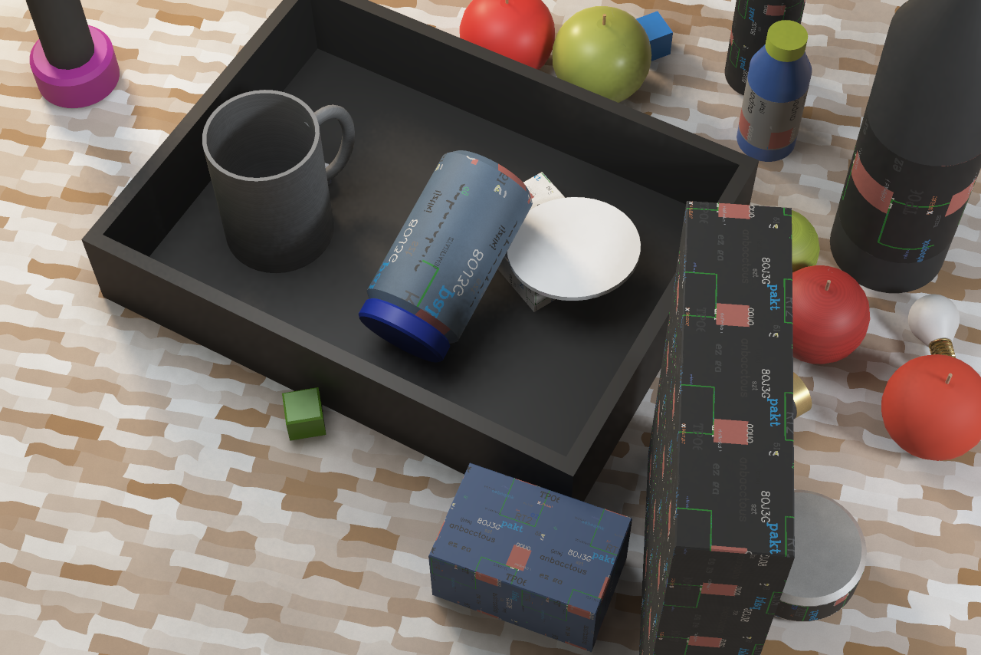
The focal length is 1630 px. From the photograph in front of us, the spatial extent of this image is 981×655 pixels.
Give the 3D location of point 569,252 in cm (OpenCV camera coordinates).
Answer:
(5.9, -5.5, 120.6)

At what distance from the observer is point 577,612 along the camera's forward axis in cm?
103.4

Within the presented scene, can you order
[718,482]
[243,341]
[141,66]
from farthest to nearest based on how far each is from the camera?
[141,66] → [243,341] → [718,482]

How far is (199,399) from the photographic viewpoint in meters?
1.19

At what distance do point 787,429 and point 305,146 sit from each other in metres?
0.53

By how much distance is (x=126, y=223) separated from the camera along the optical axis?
120.2 centimetres

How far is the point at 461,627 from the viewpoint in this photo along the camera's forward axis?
3.583 feet

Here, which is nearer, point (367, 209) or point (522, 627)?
point (522, 627)

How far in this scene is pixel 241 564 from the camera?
1118 mm

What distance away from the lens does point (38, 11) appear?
49.60 inches

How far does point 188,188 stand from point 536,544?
1.381ft

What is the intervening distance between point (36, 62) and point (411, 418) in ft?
1.51

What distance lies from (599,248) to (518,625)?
0.29m

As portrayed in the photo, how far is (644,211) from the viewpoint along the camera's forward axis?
1.27 metres

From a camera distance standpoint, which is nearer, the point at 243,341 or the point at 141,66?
the point at 243,341

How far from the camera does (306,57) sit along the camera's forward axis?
135.6 centimetres

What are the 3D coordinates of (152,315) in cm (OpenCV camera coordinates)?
(-25.3, -0.9, 121.8)
